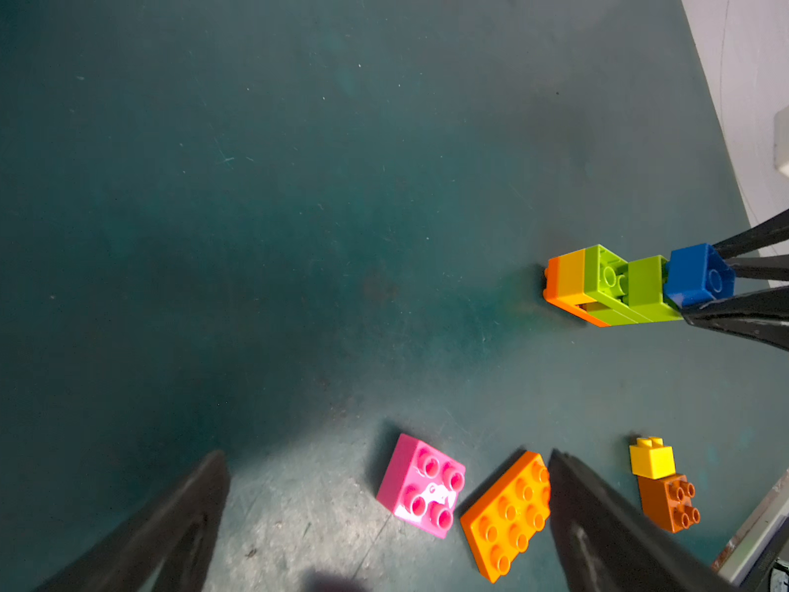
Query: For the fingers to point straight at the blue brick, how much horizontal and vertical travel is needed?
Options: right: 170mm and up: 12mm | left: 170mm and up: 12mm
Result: right: 170mm and up: 12mm
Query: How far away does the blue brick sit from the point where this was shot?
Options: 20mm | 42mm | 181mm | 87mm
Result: 181mm
